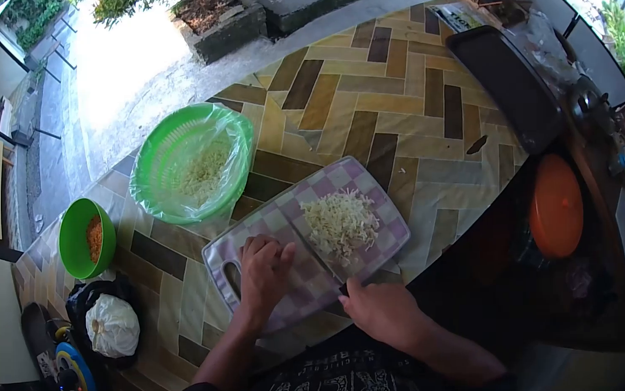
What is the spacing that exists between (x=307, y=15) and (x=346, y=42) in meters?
1.939

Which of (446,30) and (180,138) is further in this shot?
(446,30)

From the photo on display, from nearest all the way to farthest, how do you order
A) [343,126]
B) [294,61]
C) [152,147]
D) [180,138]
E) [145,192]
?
[145,192] → [152,147] → [180,138] → [343,126] → [294,61]

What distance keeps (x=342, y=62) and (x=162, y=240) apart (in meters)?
0.606

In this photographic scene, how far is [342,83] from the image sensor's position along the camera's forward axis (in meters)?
0.576

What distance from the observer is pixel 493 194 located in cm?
48.9

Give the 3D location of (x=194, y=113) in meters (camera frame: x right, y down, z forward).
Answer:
(-0.218, -0.151, 0.429)

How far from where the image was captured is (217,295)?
44.1 cm

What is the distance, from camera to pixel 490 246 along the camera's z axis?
34.94 inches

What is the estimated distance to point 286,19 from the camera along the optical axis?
6.594 feet

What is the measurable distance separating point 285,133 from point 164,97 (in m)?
1.958

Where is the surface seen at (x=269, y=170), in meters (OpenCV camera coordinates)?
(-0.087, -0.050, 0.520)

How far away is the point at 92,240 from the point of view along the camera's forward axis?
0.453 metres

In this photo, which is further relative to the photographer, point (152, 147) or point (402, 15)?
point (402, 15)

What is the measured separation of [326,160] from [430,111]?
0.285 metres

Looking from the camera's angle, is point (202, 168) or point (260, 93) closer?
point (202, 168)

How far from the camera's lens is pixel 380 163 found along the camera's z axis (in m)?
0.514

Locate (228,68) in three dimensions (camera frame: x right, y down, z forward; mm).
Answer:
(-690, -1058, 1892)

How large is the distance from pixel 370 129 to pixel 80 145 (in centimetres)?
361.7

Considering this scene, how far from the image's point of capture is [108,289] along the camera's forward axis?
408 millimetres

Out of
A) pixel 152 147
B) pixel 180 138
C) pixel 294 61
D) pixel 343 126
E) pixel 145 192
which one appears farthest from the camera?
pixel 294 61

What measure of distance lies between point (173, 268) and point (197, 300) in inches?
3.31

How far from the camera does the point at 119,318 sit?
361 millimetres
